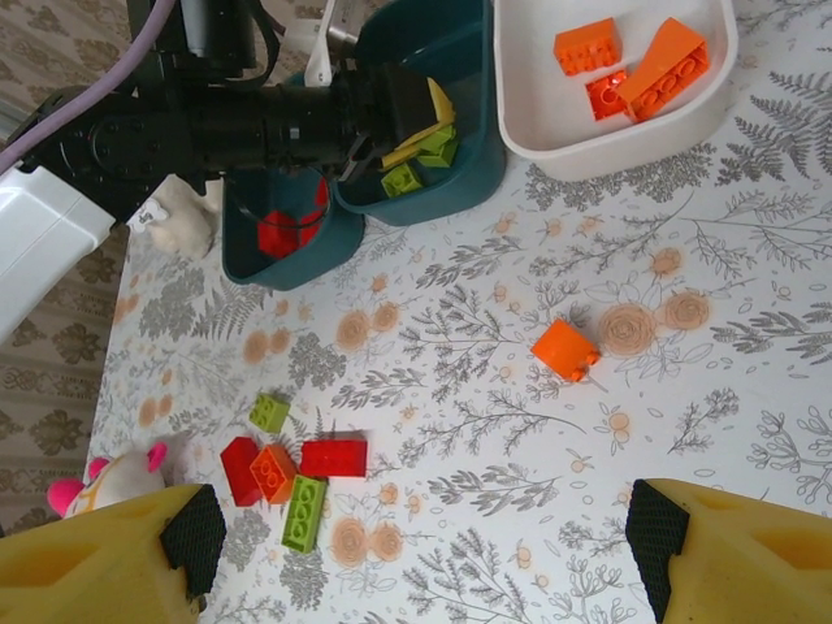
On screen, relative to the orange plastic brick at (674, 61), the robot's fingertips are lower.
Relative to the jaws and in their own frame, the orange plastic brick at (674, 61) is 18.5 centimetres right, 8.2 centimetres up and 33.5 centimetres forward.
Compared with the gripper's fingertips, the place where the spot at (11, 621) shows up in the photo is lower.
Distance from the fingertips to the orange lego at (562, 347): 28.3 centimetres.
